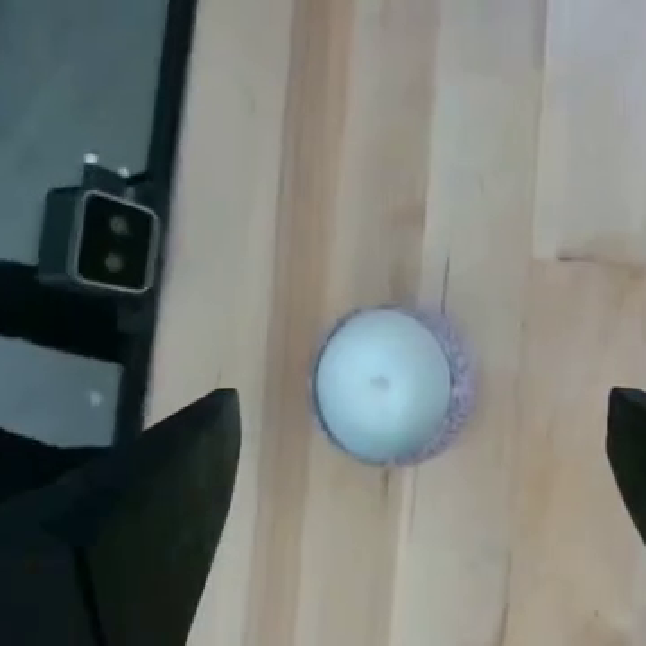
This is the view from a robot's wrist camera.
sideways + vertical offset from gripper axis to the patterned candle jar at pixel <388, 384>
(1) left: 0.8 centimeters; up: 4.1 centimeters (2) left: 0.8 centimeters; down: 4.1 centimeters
(2) left: 0.8 centimeters; down: 4.1 centimeters
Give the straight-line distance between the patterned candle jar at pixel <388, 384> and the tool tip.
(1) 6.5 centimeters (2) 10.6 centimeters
(2) 10.6 centimeters
